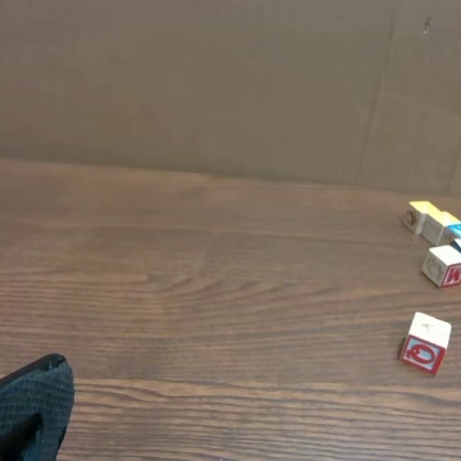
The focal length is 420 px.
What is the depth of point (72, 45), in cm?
53.5
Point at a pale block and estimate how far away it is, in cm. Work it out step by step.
Position in the image: (446, 264)
Edge pixels: (433, 282), (455, 251)
Size in the image = √((455 - 433)² + (282 - 251)²) = 38 px
True size ≈ 3.9 cm
Distance from the camera = focal length · true size / size in the image = 420 · 3.9 / 38 = 43.1 cm
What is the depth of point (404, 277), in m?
0.434
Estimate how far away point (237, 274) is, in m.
0.405
